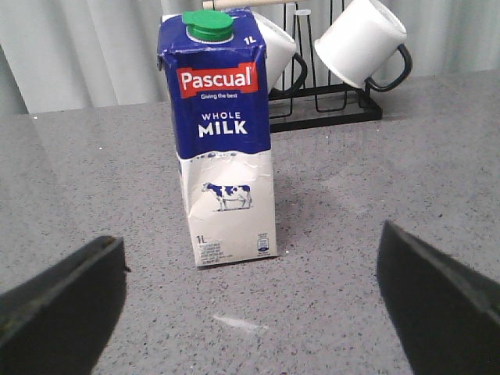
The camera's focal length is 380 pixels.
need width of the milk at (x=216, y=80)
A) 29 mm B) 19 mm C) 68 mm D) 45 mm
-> C
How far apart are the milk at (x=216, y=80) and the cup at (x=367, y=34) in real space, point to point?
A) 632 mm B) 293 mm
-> B
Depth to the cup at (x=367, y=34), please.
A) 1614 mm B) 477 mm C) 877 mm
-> B
